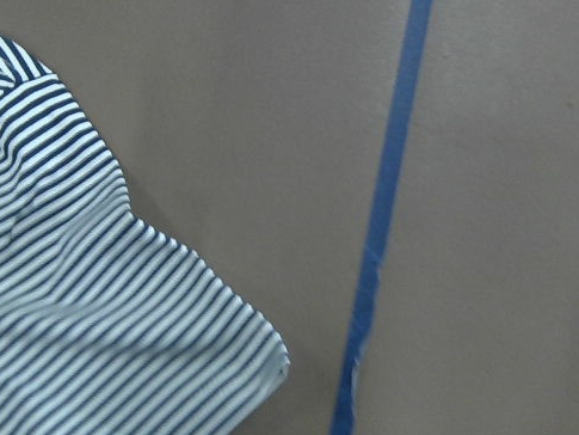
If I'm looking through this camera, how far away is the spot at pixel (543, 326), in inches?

9.9 inches

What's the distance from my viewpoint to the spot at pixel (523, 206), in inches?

10.2 inches

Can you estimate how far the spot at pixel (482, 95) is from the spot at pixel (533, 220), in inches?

2.5 inches

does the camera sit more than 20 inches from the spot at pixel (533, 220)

No

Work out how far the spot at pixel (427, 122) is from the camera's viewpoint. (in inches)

10.4 inches

